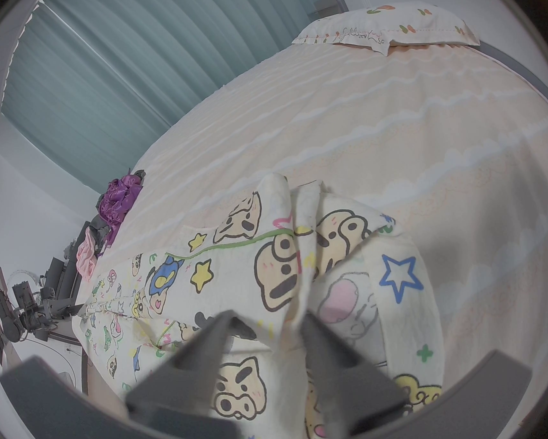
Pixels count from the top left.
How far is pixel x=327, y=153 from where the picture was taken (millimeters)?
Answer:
150
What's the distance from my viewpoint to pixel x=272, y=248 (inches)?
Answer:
4.2
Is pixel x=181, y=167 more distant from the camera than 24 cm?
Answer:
yes
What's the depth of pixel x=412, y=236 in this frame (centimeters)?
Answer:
8.5
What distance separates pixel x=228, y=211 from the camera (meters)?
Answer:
0.175
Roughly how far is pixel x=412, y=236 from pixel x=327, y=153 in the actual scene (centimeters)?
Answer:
10.3
